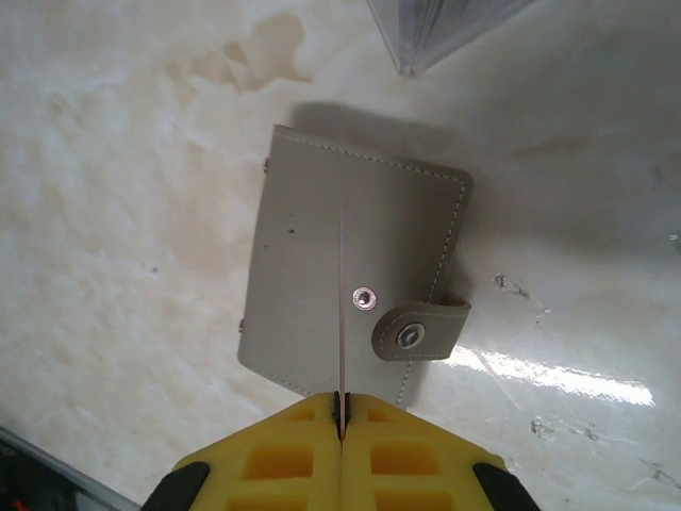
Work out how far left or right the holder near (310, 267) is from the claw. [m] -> Left by 0.012 m
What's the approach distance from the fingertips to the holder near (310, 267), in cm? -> Around 7.4 cm
